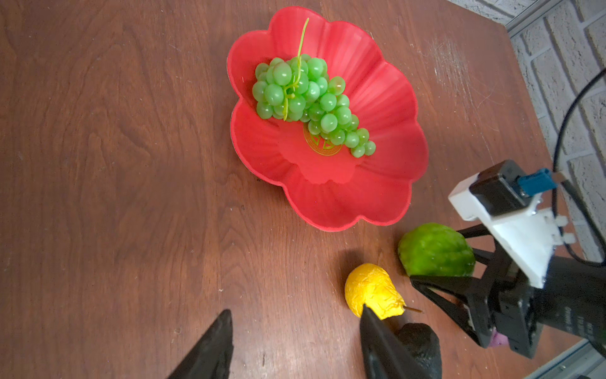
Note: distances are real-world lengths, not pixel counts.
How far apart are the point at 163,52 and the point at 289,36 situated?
14.3 centimetres

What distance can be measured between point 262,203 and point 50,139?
19.0cm

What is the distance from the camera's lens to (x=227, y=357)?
8.5cm

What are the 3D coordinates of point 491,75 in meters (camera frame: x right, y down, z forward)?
(0.443, -0.257, 0.490)

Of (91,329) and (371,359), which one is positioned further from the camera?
(91,329)

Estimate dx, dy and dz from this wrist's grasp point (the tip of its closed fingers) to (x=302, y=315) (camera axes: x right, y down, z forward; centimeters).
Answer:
(0.5, 6.8, 13.2)

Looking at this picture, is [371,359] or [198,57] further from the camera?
[198,57]

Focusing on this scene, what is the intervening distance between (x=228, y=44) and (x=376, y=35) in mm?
262

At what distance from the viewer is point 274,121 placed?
0.846ft

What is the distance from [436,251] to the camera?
24.4 centimetres

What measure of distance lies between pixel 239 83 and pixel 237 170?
0.270ft

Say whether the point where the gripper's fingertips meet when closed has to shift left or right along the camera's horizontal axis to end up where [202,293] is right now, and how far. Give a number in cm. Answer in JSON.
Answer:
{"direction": "left", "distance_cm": 8.9}

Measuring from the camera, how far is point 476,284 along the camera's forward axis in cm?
20.1

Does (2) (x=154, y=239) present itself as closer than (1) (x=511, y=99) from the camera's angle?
Yes

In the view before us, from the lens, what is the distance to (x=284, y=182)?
8.14 inches

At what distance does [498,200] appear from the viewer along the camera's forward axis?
172 millimetres

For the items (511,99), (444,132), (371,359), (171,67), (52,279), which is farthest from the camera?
(511,99)

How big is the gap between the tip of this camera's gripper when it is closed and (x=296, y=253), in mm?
144

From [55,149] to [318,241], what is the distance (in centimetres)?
25.8

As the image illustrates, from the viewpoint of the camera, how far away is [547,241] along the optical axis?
0.575ft

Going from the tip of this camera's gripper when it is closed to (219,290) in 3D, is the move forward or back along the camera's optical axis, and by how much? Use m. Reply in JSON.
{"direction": "forward", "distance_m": 0.110}

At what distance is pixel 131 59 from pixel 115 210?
14.9cm

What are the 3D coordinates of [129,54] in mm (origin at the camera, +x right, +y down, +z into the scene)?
(-176, -137, 222)

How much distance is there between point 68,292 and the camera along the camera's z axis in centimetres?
16.7

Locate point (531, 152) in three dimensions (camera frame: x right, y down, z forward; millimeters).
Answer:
(525, -90, 480)

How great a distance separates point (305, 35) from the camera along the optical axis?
26.7 centimetres

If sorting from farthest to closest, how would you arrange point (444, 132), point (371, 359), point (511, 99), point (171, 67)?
point (511, 99)
point (444, 132)
point (171, 67)
point (371, 359)
